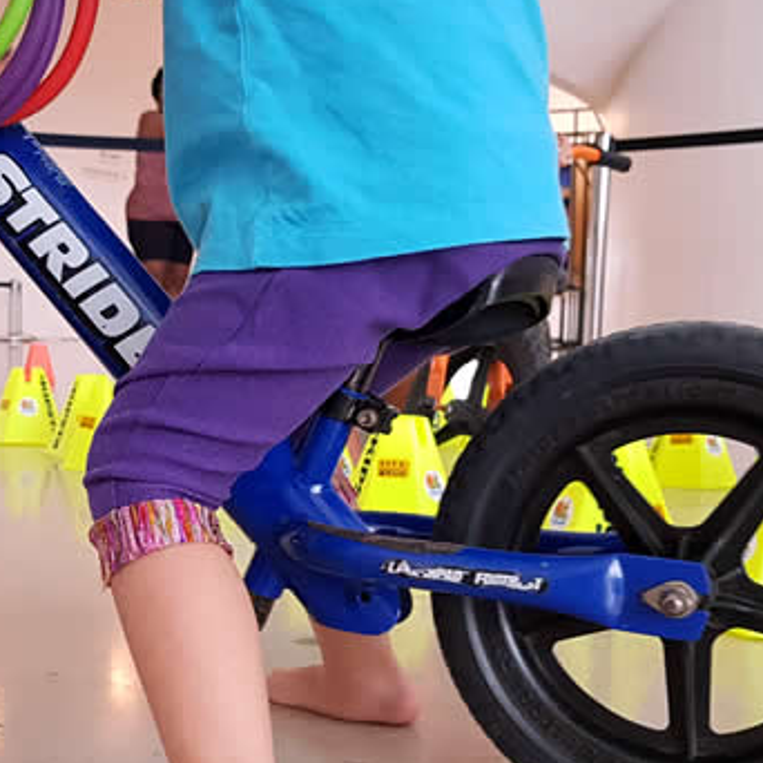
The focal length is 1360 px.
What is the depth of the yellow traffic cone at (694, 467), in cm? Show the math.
Edges: (653, 463), (733, 464)
Physical size ≈ 18.4 cm
Size in pixels = √((733 − 653)² + (464 − 463)²) = 80 px
Distance = focal length × physical size ÷ size in pixels = 1360 × 18.4 ÷ 80 = 312.8 cm
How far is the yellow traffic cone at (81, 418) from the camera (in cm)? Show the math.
Edges: (99, 373), (61, 470)
Physical size ≈ 25.3 cm
Size in pixels = √((99 − 61)² + (470 − 373)²) = 104 px
Distance = focal length × physical size ÷ size in pixels = 1360 × 25.3 ÷ 104 = 330.8 cm
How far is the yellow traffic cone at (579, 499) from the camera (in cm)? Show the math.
Edges: (545, 527), (665, 499)
Physical size ≈ 22.4 cm
Size in pixels = √((665 − 545)² + (527 − 499)²) = 123 px
Distance = focal length × physical size ÷ size in pixels = 1360 × 22.4 ÷ 123 = 247.7 cm
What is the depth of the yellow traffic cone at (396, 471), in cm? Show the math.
Edges: (401, 414), (401, 513)
Physical size ≈ 18.5 cm
Size in pixels = 513 − 414 = 99 px
Distance = focal length × physical size ÷ size in pixels = 1360 × 18.5 ÷ 99 = 254.1 cm
